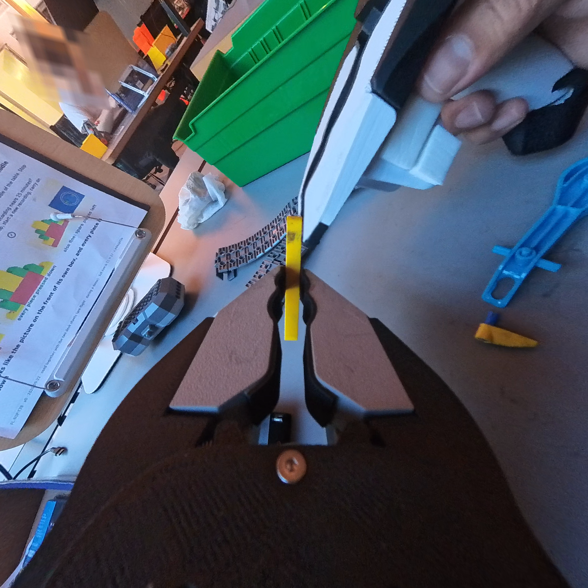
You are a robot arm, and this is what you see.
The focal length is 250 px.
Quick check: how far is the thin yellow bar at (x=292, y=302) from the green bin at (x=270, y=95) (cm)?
23.3 centimeters
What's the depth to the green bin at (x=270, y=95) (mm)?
249 millimeters
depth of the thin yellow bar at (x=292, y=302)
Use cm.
14.1 centimeters
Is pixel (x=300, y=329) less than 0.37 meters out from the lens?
Yes
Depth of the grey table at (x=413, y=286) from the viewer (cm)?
16.6 centimeters
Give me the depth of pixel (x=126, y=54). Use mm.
1489 millimeters
